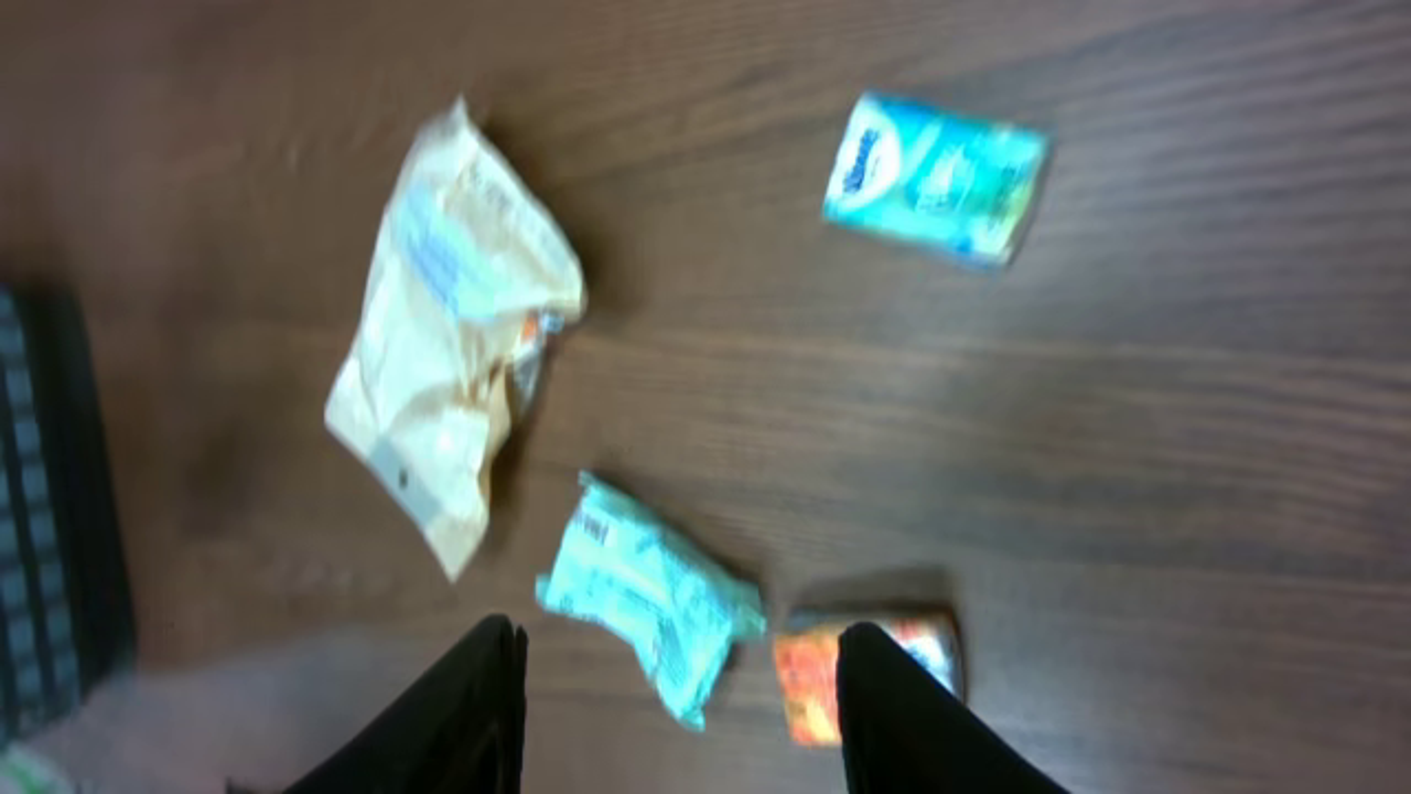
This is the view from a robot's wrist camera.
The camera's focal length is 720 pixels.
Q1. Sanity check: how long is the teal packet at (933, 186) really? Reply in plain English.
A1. It's about 7.5 cm long.

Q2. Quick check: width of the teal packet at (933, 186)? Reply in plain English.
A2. Roughly 4.8 cm.

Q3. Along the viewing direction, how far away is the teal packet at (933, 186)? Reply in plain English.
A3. The camera is 27.0 cm from the teal packet at (933, 186).

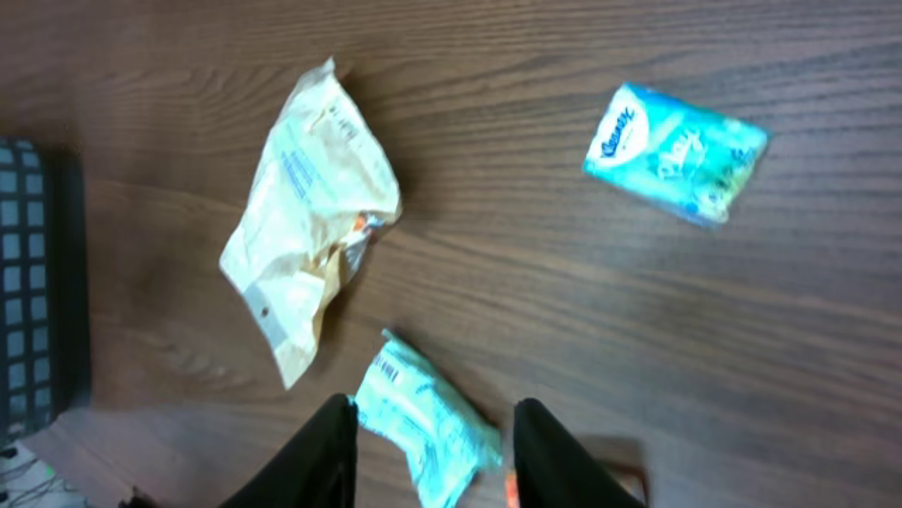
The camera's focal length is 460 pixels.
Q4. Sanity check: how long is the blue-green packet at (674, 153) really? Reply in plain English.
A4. It's about 7.3 cm long.

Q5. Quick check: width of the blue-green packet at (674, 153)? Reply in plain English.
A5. Roughly 4.8 cm.

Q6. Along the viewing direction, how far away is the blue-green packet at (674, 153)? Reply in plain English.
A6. The camera is 22.3 cm from the blue-green packet at (674, 153).

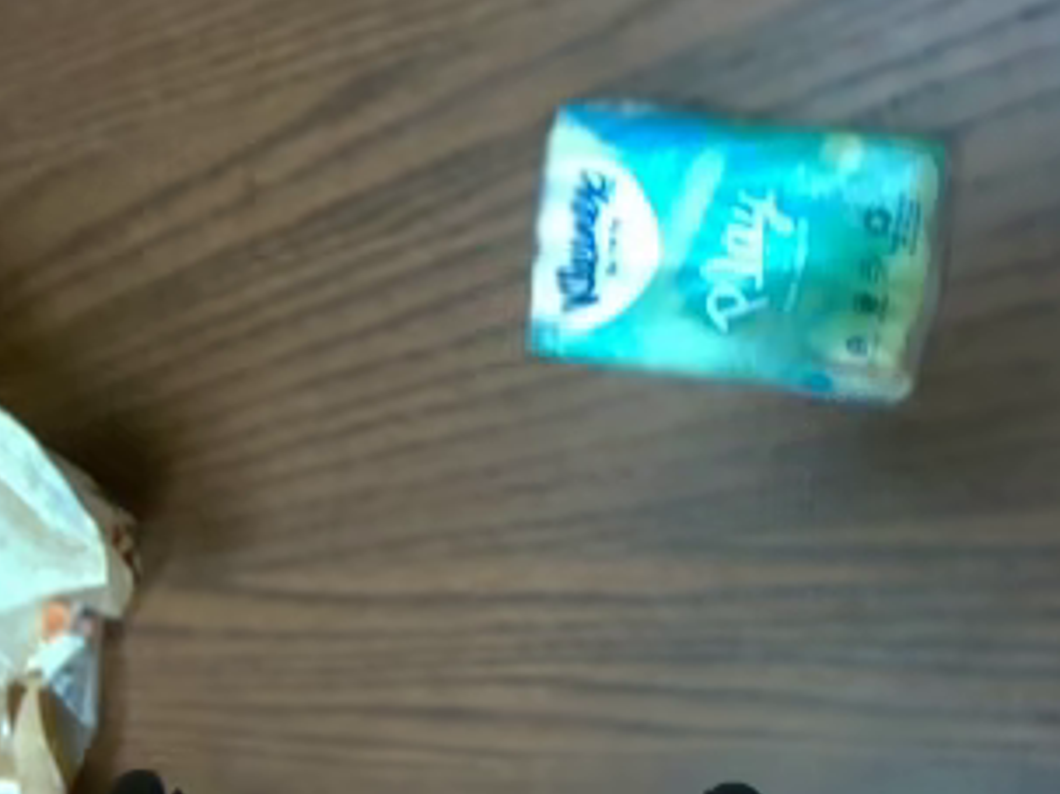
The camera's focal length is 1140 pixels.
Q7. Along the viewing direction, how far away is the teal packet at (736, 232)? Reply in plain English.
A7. The camera is 21.4 cm from the teal packet at (736, 232).

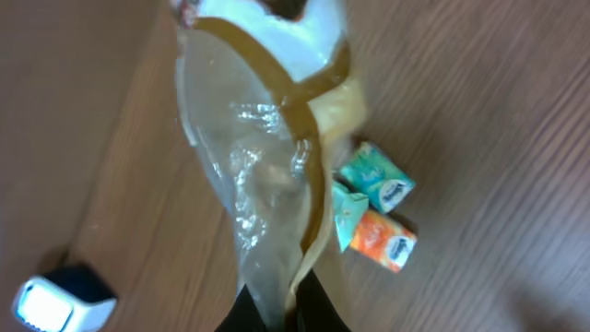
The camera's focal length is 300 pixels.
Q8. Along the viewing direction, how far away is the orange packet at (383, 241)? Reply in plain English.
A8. The camera is 35.3 cm from the orange packet at (383, 241).

